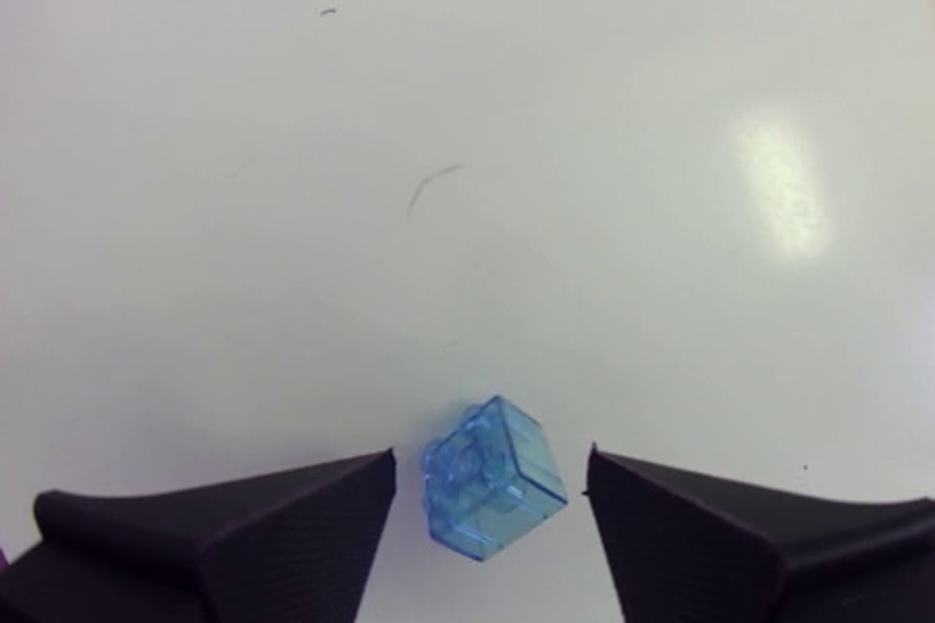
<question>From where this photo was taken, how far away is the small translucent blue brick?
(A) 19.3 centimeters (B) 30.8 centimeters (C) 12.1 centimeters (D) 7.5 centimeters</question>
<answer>(C) 12.1 centimeters</answer>
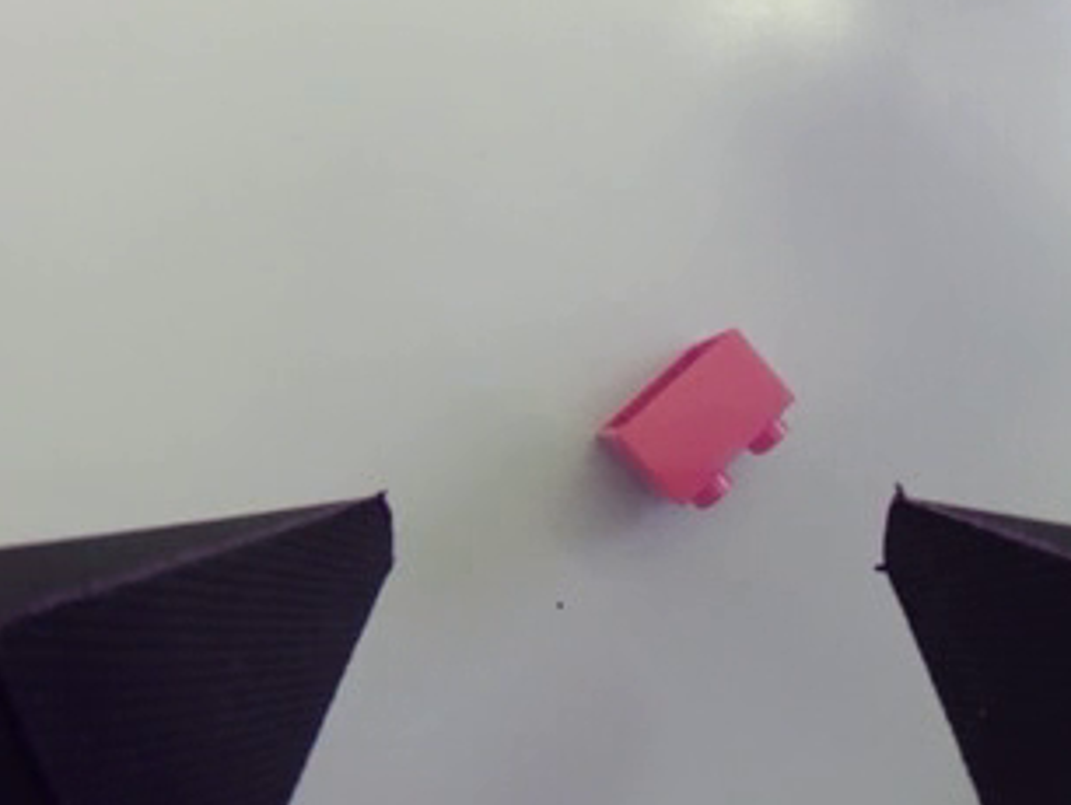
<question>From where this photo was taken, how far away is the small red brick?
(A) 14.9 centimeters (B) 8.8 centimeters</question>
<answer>(A) 14.9 centimeters</answer>
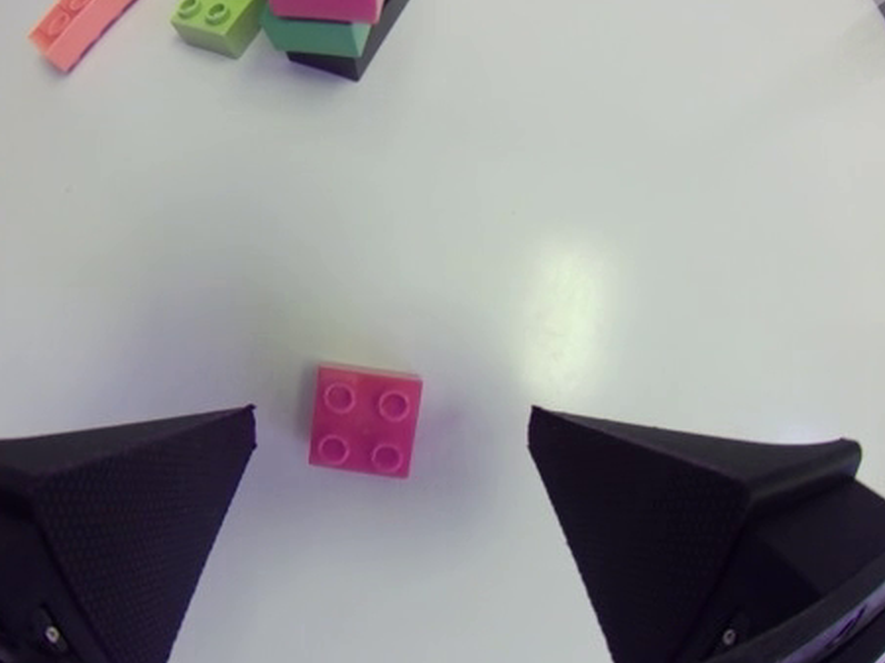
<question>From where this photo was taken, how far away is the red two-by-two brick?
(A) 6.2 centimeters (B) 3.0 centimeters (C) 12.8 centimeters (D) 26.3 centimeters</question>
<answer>(C) 12.8 centimeters</answer>
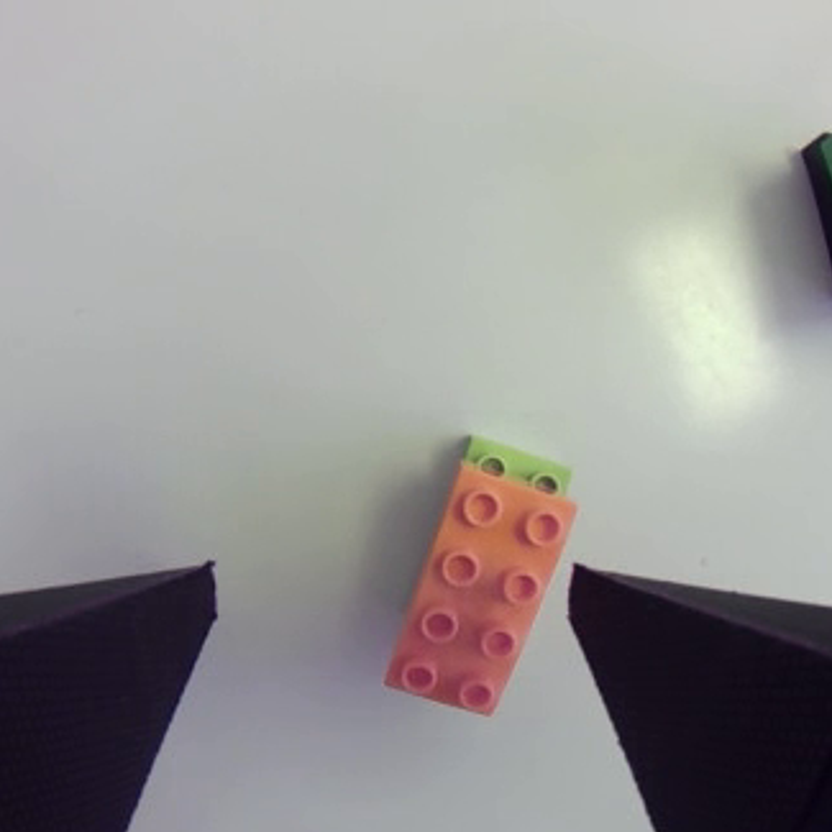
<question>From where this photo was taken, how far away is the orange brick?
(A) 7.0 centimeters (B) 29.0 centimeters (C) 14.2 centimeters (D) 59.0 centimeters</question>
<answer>(C) 14.2 centimeters</answer>
